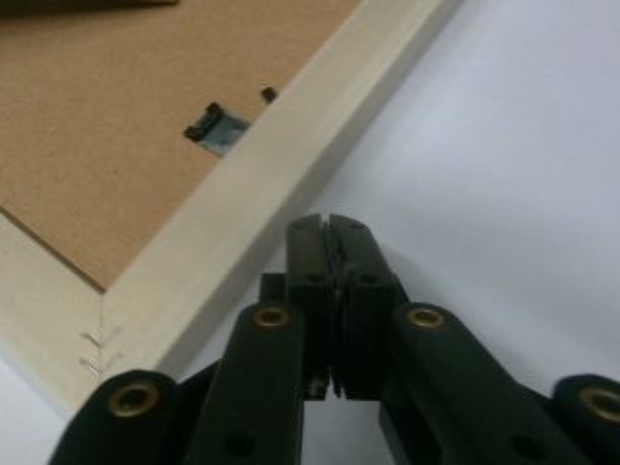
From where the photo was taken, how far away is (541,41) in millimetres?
157

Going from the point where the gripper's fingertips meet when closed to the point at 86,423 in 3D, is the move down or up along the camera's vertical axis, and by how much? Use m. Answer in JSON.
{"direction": "down", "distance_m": 0.017}

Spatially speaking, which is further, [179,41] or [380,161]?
[179,41]

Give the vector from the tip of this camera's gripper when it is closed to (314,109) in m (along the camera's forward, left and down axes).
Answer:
(0.017, 0.000, -0.044)

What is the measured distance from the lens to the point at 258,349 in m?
0.063

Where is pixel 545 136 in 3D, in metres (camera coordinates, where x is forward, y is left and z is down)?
(0.139, -0.075, -0.031)

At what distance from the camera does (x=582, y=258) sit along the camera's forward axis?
121mm

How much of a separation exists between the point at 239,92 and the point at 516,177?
10.0 centimetres

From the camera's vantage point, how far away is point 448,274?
0.393ft

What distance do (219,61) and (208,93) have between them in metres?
0.015

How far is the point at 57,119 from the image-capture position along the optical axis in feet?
0.535

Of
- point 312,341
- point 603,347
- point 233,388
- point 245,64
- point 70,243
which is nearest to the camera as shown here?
point 233,388

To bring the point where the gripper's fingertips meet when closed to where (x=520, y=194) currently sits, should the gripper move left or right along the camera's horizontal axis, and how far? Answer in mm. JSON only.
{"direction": "right", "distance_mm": 61}

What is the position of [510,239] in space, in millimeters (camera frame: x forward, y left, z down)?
(124, -57, 2)

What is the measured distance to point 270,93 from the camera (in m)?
0.149

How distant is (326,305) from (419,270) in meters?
0.052

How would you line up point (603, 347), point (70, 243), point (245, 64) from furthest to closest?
point (245, 64)
point (70, 243)
point (603, 347)

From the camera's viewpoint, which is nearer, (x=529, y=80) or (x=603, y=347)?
(x=603, y=347)

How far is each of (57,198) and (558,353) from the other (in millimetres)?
165

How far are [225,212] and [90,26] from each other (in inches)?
5.23

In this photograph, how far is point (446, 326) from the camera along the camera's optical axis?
2.74 inches

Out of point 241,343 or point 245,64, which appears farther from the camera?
point 245,64

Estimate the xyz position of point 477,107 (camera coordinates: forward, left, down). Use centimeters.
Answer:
(14.4, -5.6, -4.2)

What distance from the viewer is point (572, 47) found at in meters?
0.155

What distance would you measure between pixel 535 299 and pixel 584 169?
0.154 ft

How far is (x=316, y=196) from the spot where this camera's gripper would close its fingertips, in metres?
0.024

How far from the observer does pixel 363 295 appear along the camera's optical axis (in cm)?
7.5
